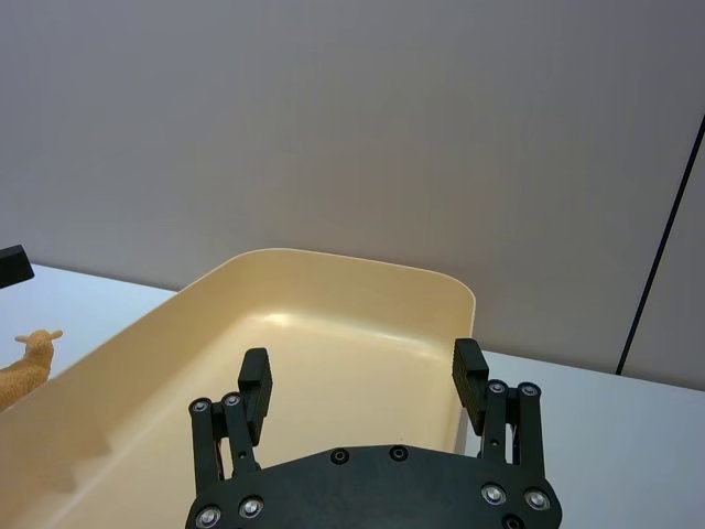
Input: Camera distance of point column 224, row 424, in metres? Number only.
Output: 0.151
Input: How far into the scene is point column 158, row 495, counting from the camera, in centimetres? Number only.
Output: 30.0
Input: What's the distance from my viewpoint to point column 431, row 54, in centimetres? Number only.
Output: 34.4
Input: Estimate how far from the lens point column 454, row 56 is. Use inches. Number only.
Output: 13.4
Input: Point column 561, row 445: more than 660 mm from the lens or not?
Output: No.
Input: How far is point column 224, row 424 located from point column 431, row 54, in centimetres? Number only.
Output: 31.4
